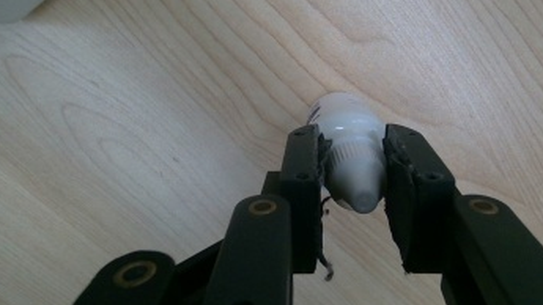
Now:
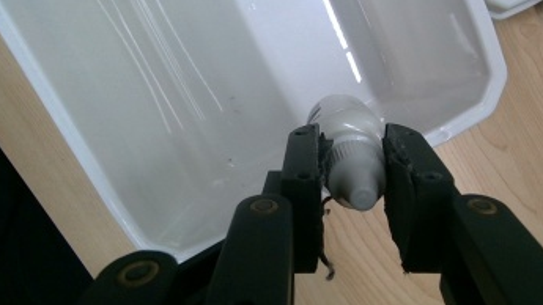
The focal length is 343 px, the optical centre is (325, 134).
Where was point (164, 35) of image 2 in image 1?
out of view
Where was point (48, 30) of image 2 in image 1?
out of view
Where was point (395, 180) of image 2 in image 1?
on the gripper
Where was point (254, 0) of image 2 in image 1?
out of view
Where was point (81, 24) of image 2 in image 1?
out of view
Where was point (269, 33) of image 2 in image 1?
out of view
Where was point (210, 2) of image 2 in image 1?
out of view
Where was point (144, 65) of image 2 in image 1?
out of view
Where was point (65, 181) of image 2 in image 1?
out of view
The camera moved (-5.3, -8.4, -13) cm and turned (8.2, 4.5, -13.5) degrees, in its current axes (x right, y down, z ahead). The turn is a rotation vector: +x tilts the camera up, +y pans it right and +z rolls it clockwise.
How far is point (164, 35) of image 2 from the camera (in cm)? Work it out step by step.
In image 1: out of view, so can't triangulate
Estimated depth: about 25.1 cm
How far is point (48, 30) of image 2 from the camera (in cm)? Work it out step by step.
In image 1: out of view, so can't triangulate
Estimated depth: about 15.1 cm
